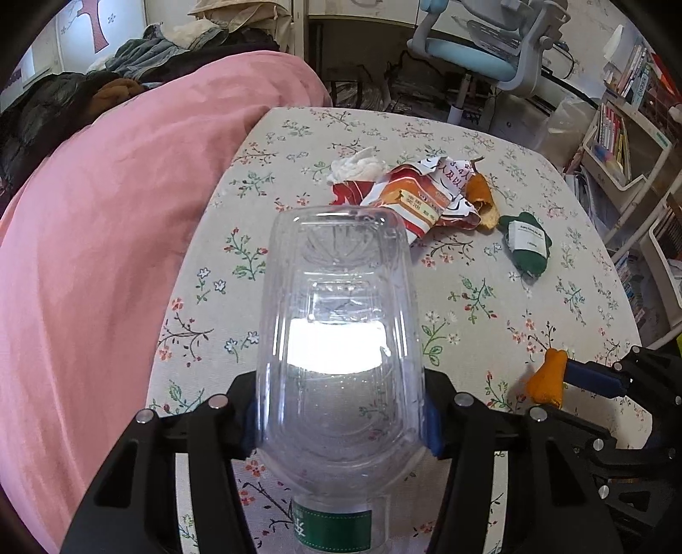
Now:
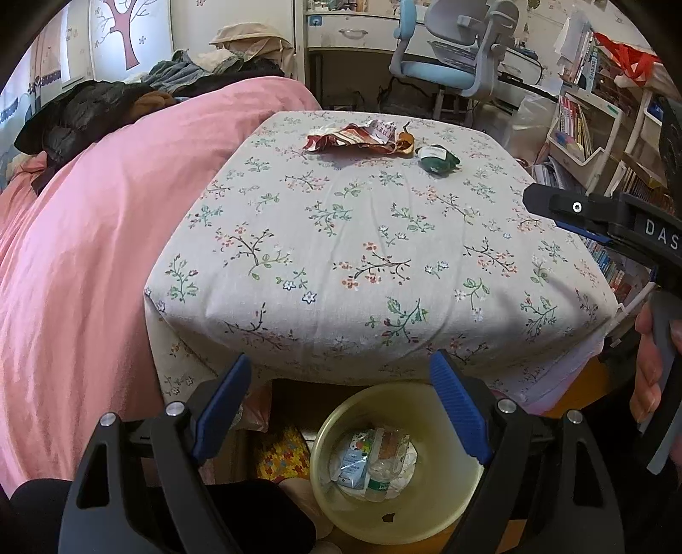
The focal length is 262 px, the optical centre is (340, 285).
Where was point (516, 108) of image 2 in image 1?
[553, 108]
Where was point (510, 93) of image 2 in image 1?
[544, 87]
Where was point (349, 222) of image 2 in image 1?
hidden
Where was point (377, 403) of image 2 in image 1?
hidden
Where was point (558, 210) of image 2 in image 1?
moved
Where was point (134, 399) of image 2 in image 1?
out of view
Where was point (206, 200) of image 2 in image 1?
[171, 366]
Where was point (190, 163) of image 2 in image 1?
[131, 256]
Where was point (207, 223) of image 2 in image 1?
hidden
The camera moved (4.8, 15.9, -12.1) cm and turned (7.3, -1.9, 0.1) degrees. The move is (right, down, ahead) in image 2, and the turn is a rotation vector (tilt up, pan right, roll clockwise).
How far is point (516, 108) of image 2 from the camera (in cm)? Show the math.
Same point in image 1: (553, 108)
Lens distortion: too large to triangulate
Depth by eye ≈ 72.2 cm
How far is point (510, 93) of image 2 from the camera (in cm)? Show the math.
Same point in image 1: (544, 87)
Lens distortion: too large to triangulate
Depth by eye ≈ 72.8 cm
